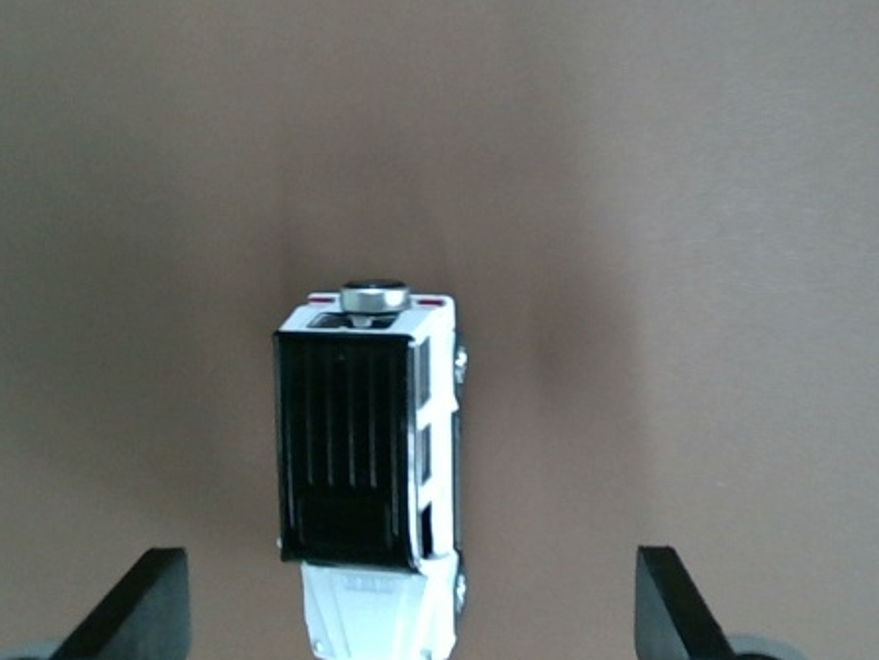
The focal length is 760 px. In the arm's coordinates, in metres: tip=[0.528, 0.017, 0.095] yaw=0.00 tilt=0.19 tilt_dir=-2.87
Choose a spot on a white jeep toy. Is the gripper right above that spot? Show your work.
White jeep toy: pixel (367, 476)
Spot straight below the gripper: (484, 414)
Offset right in the image ≈ -0.027 m
Offset up in the image ≈ -0.004 m
Image right, in the arm's axes = (cos(yaw), sin(yaw)) = (cos(0.00), sin(0.00)) = (1.000, 0.000)
Image up, in the arm's axes = (-sin(yaw), cos(yaw)) = (0.000, 1.000)
Move = offset right × image right + offset up × image up = -0.027 × (1.000, 0.000) + (-0.004) × (0.000, 1.000) = (-0.027, -0.004) m
New position = tip + move = (0.528, 0.017) + (-0.027, -0.004) = (0.501, 0.013) m
Distance to move = √((-0.027)² + (-0.004)²) = 0.027 m
Lined up (within 0.02 m)? 0.027 ≥ 0.02, so no
